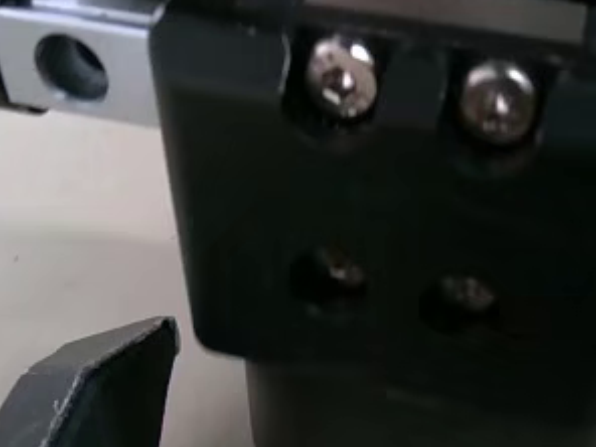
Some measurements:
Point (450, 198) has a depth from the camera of 6 centimetres.
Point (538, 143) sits 6 centimetres from the camera.
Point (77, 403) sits 7 centimetres from the camera.
